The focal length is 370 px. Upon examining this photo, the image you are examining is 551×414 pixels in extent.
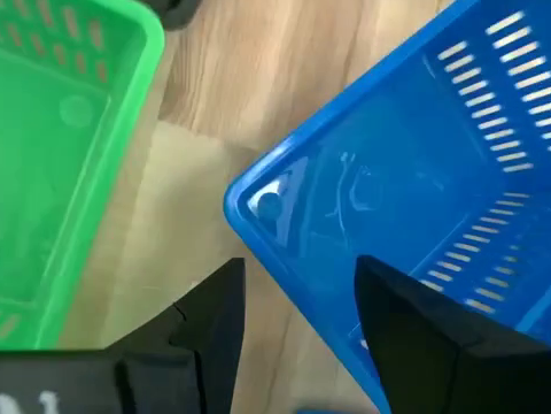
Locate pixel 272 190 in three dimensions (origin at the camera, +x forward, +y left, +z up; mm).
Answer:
(169, 2, 8)

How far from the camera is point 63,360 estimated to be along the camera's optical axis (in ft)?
0.11

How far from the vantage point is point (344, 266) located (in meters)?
0.18

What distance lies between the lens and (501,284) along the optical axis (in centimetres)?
16.8

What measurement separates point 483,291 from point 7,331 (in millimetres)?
193

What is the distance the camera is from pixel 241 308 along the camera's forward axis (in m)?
0.09

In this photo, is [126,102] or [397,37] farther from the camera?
[397,37]

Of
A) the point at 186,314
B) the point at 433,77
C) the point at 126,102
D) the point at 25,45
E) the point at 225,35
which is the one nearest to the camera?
the point at 186,314

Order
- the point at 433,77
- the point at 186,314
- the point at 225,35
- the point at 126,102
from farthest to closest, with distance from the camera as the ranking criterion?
1. the point at 433,77
2. the point at 225,35
3. the point at 126,102
4. the point at 186,314

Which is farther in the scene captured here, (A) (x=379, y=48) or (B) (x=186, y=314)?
(A) (x=379, y=48)

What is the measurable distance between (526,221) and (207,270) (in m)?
0.16

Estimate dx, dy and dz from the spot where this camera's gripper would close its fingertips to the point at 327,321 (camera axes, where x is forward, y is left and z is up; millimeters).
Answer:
(12, -10, -18)

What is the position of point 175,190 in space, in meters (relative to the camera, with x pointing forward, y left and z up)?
(0.157, 0.043, 0.007)

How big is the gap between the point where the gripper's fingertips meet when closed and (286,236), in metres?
0.06

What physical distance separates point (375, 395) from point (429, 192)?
11.1cm

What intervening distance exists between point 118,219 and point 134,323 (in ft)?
0.14

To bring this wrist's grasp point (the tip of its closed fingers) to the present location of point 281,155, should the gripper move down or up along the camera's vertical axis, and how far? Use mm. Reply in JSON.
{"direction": "up", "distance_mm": 35}

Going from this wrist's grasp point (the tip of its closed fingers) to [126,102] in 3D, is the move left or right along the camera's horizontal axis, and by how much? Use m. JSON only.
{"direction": "left", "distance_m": 0.047}

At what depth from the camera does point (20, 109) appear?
137 millimetres

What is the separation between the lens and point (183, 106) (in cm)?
15.8

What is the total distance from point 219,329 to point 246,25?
0.466 feet

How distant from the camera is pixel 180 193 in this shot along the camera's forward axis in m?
0.16

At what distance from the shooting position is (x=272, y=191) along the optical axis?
0.555 feet

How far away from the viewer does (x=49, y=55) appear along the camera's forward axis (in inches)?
5.23

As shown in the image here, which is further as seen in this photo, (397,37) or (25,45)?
(397,37)

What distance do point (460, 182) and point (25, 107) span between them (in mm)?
208

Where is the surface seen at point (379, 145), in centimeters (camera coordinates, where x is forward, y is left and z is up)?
(18.7, -5.1, 3.1)
